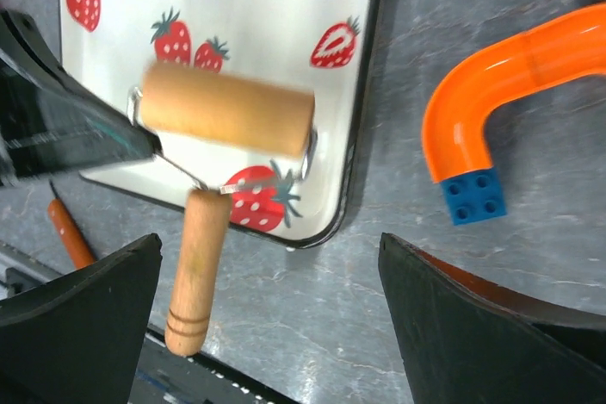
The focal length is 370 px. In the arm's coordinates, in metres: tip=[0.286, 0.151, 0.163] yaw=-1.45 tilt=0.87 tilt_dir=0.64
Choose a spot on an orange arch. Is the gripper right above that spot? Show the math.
Orange arch: at (581, 46)
Going straight down, the gripper lands at: (374, 192)
Offset right in the image ≈ 0.109 m
Offset up in the image ≈ 0.085 m
Image right, in the arm's axes = (cos(yaw), sin(yaw)) = (cos(-1.45), sin(-1.45)) = (0.121, -0.993)
Image up, in the arm's axes = (-sin(yaw), cos(yaw)) = (0.993, 0.121)
Move = offset right · image right + offset up · image up = 0.109 · (0.121, -0.993) + 0.085 · (0.993, 0.121) = (0.098, -0.098) m
New position = tip + move = (0.286, 0.151) + (0.098, -0.098) = (0.384, 0.053) m
Length of the move = √(0.098² + (-0.098)²) = 0.139 m
Lined up (within 0.02 m)? 0.139 ≥ 0.02, so no
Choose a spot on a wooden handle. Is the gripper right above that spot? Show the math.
Wooden handle: at (208, 206)
Going straight down, the gripper lands at: (374, 192)
Offset right in the image ≈ -0.071 m
Offset up in the image ≈ 0.000 m
Image right, in the arm's axes = (cos(yaw), sin(yaw)) = (cos(-1.45), sin(-1.45)) = (0.121, -0.993)
Image up, in the arm's axes = (-sin(yaw), cos(yaw)) = (0.993, 0.121)
Move = offset right · image right + offset up · image up = -0.071 · (0.121, -0.993) + 0.000 · (0.993, 0.121) = (-0.009, 0.071) m
New position = tip + move = (0.286, 0.151) + (-0.009, 0.071) = (0.277, 0.222) m
Length of the move = √((-0.009)² + 0.071²) = 0.072 m
Lined up (within 0.02 m)? 0.072 ≥ 0.02, so no
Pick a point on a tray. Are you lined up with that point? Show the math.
Tray: at (282, 37)
Going straight down, the gripper lands at: (374, 192)
Offset right in the image ≈ -0.075 m
Offset up in the image ≈ 0.119 m
Image right, in the arm's axes = (cos(yaw), sin(yaw)) = (cos(-1.45), sin(-1.45)) = (0.121, -0.993)
Image up, in the arm's axes = (-sin(yaw), cos(yaw)) = (0.993, 0.121)
Move = offset right · image right + offset up · image up = -0.075 · (0.121, -0.993) + 0.119 · (0.993, 0.121) = (0.109, 0.089) m
New position = tip + move = (0.286, 0.151) + (0.109, 0.089) = (0.395, 0.240) m
Length of the move = √(0.109² + 0.089²) = 0.141 m
Lined up (within 0.02 m)? 0.141 ≥ 0.02, so no
